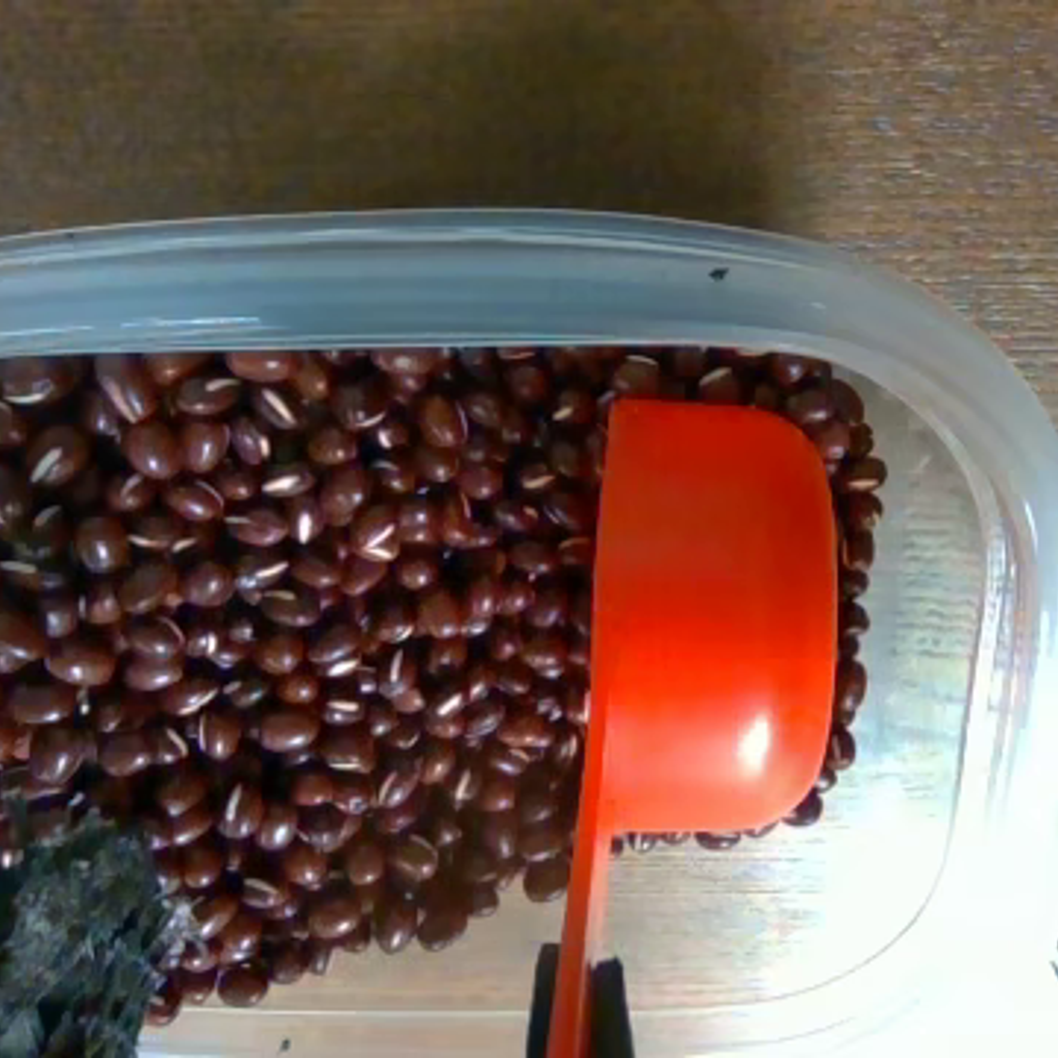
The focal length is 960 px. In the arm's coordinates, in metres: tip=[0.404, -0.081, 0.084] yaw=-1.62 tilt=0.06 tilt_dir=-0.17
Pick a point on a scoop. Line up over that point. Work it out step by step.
Scoop: pixel (712, 562)
Going straight down, the gripper lands at: (627, 775)
Offset right in the image ~ 0.009 m
Offset up in the image ~ 0.023 m
Image right, in the arm's axes = (cos(yaw), sin(yaw)) = (cos(-1.62), sin(-1.62)) = (-0.049, -0.999)
Image up, in the arm's axes = (-sin(yaw), cos(yaw)) = (0.999, -0.049)
Move = offset right * image right + offset up * image up = 0.009 * (-0.049, -0.999) + 0.023 * (0.999, -0.049) = (0.023, -0.010) m
Goal = tip + move = (0.404, -0.081) + (0.023, -0.010) = (0.427, -0.091) m
Length of the move = sqrt(0.023**2 + (-0.010)**2) = 0.025 m
Lined up already (within 0.02 m)? 0.025 >= 0.02, so no
